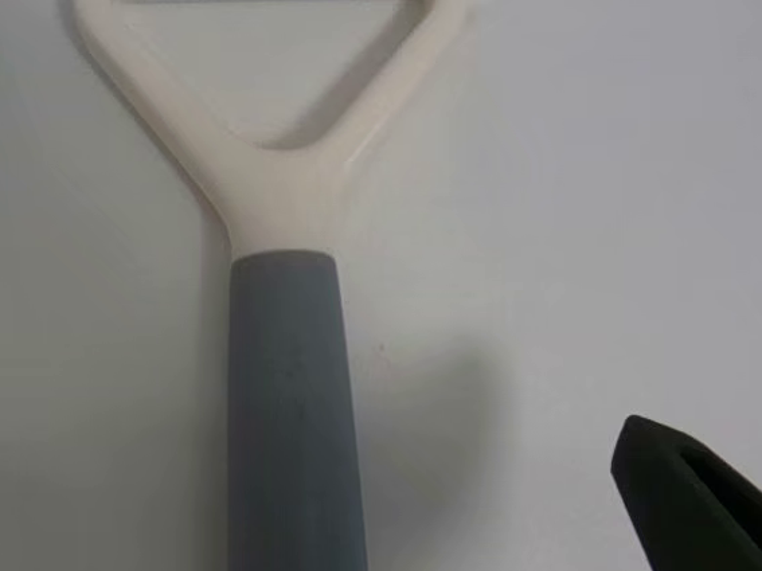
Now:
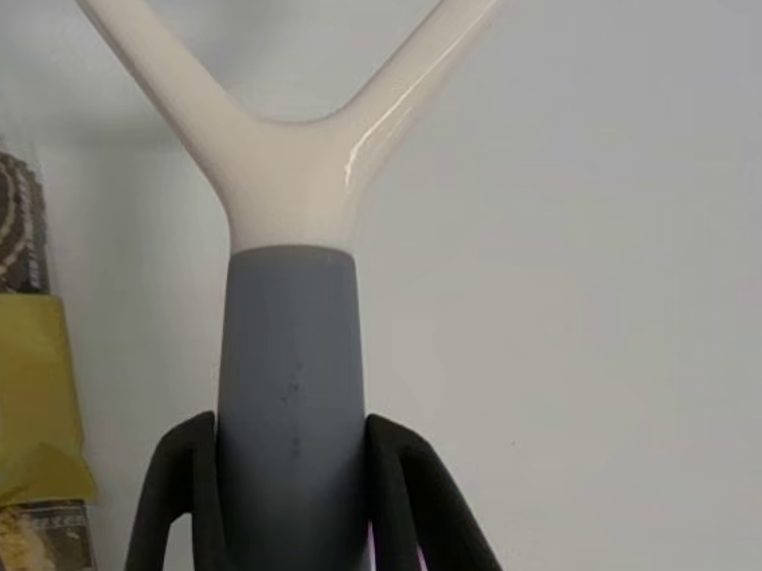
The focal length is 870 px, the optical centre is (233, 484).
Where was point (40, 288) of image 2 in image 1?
out of view
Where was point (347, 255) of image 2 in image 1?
moved
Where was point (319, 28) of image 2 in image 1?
out of view
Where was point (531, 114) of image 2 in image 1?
out of view
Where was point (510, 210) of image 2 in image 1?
out of view
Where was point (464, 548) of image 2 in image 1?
on the gripper
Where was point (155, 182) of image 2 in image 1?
out of view
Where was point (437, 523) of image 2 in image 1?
on the gripper
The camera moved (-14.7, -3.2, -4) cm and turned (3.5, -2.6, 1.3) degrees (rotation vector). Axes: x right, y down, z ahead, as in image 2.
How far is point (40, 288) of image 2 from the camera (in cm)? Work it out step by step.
In image 1: out of view, so can't triangulate
Depth by eye ≈ 17.7 cm
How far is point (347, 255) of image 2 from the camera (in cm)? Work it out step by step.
In image 1: it moved, so can't triangulate
Depth by eye ≈ 11.8 cm
